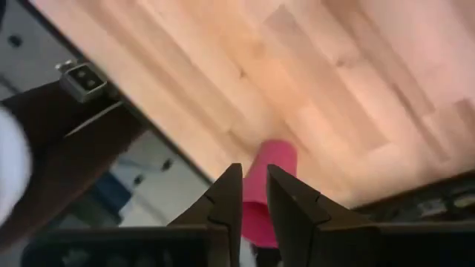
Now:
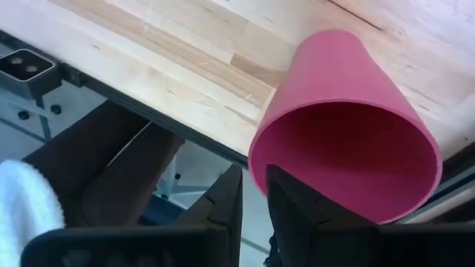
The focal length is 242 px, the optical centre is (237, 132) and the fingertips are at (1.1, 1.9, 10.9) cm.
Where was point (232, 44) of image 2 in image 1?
[231, 124]
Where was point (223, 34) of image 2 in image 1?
[228, 117]
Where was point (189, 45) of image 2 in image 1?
[207, 114]
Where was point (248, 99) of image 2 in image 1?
[225, 150]
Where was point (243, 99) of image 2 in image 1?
[222, 150]
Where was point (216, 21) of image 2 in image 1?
[227, 110]
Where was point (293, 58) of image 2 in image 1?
[261, 146]
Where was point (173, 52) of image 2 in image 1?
[195, 112]
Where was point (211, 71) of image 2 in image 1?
[211, 131]
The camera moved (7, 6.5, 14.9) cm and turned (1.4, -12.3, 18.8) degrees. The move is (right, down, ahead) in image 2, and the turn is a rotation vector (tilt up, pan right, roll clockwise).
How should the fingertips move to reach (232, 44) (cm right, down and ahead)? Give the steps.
Same point in image 1: (231, 124)
Lens distortion: small
Without the rotation = (231, 124) rotated by (-1.4, 12.3, -18.8) degrees = (281, 124)
Parallax in y = 124 - 44 = 80 px
Pixels from centre = 124 - 132 = -8 px
Depth = (focal length * move down - pixels from centre * move ahead) / parallax = (242 * 6.5 - (-8) * 14.9) / 80 = (1573 - (-119.2)) / 80 = 1692.2 / 80 = 21.2 cm
Right of the camera = (x - centre x) * depth / focal length = (232 - 237) * 21.2 / 242 = -0.4 cm
Down from the camera = (y - centre y) * depth / focal length = (44 - 132) * 21.2 / 242 = -7.7 cm
From the fingertips = (right, down, depth) - fingertips = (-0.4, -7.7, 21.2) - (1.1, 1.9, 10.9) = (-1.5, -9.6, 10.3) cm
Between the fingers? no
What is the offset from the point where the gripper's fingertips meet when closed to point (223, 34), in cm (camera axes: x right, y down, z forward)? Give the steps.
Same point in image 1: (228, 117)
Lens distortion: small
Without the rotation = (228, 117) rotated by (-1.4, 12.3, -18.8) degrees = (276, 118)
Parallax in y = 118 - 34 = 84 px
Pixels from centre = 118 - 132 = -14 px
Depth = (focal length * move down - pixels from centre * move ahead) / parallax = (242 * 6.5 - (-14) * 14.9) / 84 = (1573 - (-208.6)) / 84 = 1781.6 / 84 = 21.2 cm
Right of the camera = (x - centre x) * depth / focal length = (223 - 237) * 21.2 / 242 = -1.2 cm
Down from the camera = (y - centre y) * depth / focal length = (34 - 132) * 21.2 / 242 = -8.6 cm
From the fingertips = (right, down, depth) - fingertips = (-1.2, -8.6, 21.2) - (1.1, 1.9, 10.9) = (-2.3, -10.5, 10.3) cm
Between the fingers? no
